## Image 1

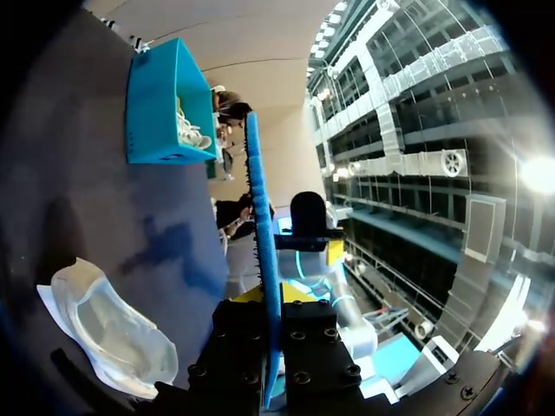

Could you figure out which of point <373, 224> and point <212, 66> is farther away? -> point <373, 224>
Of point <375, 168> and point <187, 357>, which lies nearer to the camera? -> point <187, 357>
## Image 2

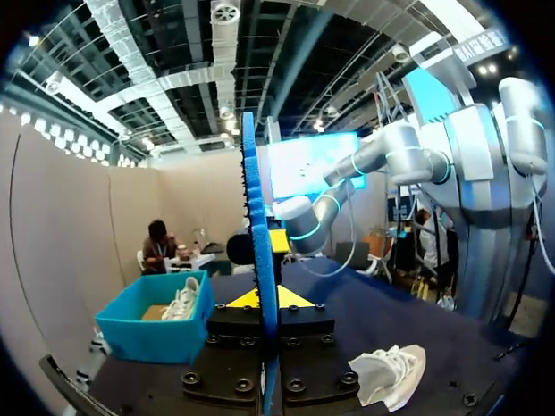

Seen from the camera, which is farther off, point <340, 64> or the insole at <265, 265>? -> point <340, 64>
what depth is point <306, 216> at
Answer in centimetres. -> 49
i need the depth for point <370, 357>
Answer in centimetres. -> 16
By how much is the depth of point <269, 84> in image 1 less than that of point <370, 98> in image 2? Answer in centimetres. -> 346
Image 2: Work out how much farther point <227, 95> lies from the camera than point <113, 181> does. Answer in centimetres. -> 299
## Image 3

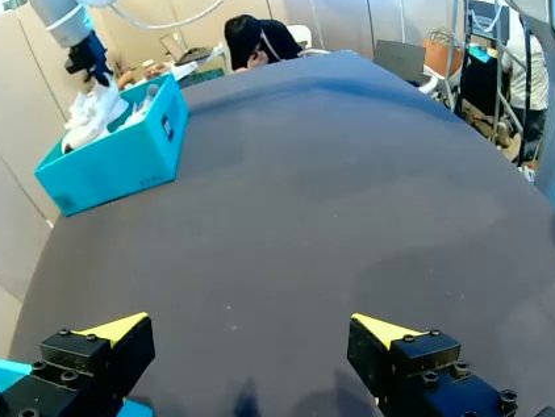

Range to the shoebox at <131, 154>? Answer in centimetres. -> 46
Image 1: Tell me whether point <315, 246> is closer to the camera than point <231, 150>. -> yes
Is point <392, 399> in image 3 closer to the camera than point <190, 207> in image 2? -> yes
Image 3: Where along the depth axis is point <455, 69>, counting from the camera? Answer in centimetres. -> 144
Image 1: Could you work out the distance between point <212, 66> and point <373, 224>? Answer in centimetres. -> 600
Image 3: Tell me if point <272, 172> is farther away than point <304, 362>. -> yes
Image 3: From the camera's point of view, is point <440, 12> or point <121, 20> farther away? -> point <121, 20>
